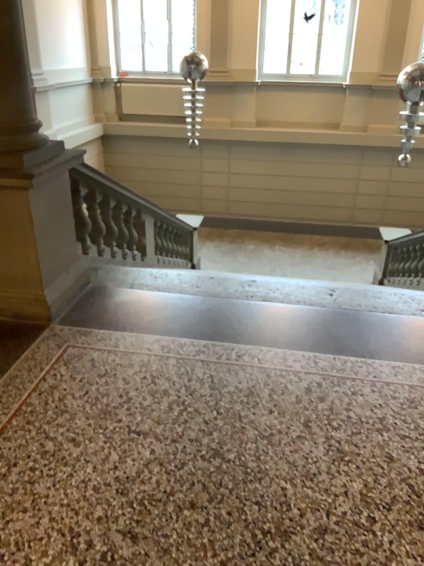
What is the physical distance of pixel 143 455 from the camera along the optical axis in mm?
1894

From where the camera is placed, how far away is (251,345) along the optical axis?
8.64 ft

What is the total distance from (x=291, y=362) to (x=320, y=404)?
0.34m

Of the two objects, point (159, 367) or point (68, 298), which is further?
point (68, 298)

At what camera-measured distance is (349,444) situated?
1.96m

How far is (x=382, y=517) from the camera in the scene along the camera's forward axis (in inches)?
65.1

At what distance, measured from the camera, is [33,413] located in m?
2.10

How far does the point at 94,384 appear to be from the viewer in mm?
2289

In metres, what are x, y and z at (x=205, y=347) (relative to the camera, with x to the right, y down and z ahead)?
(-0.03, 0.39, 2.61)

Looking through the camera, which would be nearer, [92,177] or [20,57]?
[20,57]

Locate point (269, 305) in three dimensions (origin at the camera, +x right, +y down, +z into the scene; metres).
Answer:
(0.37, 0.18, 3.01)

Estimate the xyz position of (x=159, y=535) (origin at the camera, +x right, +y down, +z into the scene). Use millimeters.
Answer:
(-174, 863, 1584)

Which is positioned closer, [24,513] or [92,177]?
[24,513]

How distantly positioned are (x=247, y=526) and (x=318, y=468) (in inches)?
15.2

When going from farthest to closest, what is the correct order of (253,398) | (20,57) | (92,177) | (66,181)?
(92,177)
(66,181)
(20,57)
(253,398)

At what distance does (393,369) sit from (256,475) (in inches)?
40.1

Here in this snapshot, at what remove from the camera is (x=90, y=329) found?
2.75m

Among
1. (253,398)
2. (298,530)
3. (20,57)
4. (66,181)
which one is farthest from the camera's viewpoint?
(66,181)

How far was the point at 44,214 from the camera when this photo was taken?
2.60 m

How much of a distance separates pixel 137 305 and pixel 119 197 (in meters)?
1.43

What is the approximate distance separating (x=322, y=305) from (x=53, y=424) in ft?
5.78

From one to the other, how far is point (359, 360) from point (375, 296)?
75 centimetres

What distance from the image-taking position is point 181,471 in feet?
5.99
